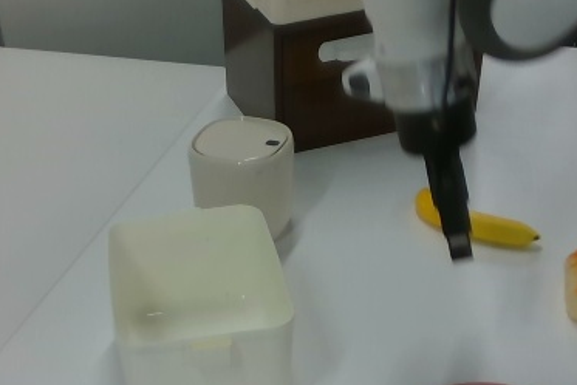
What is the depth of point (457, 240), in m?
0.944
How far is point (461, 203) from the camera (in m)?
0.901
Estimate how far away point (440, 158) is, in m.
0.913
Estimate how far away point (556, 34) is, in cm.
74.4
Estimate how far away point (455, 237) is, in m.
0.943
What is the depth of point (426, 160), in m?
0.965
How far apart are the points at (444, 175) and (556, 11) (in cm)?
21.2
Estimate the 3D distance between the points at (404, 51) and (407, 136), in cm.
9.5
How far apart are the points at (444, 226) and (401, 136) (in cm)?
9.9
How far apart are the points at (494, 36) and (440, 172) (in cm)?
19.3
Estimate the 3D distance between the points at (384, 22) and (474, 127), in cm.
14.7
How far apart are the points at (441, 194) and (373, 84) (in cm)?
12.5
